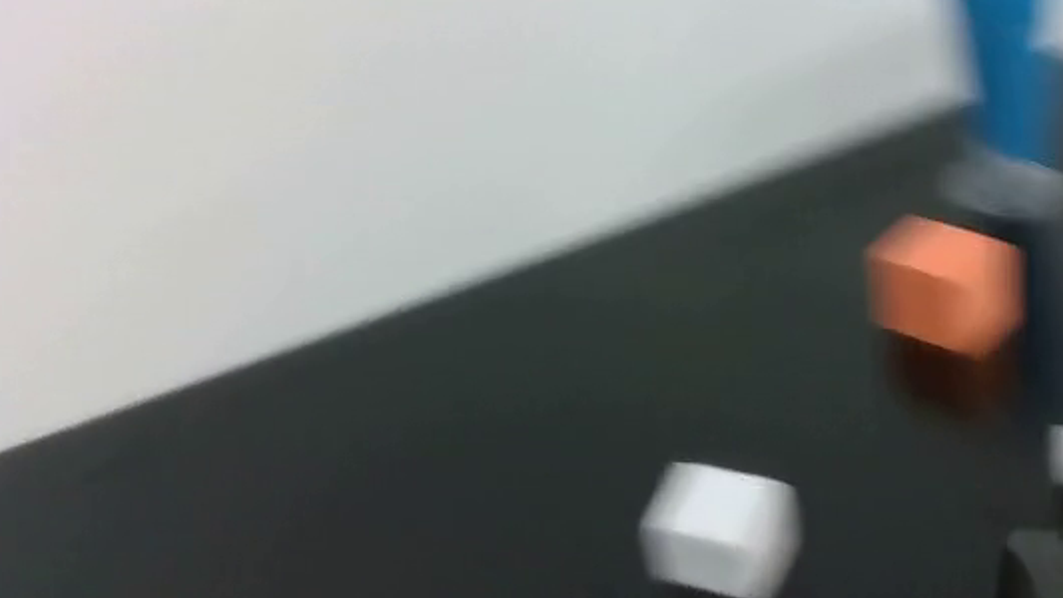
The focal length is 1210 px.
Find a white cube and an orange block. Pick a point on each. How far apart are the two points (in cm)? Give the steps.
White cube: at (718, 527), depth ≈ 41.5 cm
Orange block: at (946, 286), depth ≈ 49.4 cm
Offset in the image plane ≈ 12.9 cm
Depth offset = 49.4 − 41.5 = 7.9 cm
Distance = √(offset in the image plane² + depth offset²) = √(12.9² + 7.9²) = 15.1 cm
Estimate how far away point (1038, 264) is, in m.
0.565
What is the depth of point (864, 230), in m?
0.620
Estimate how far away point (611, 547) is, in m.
0.456
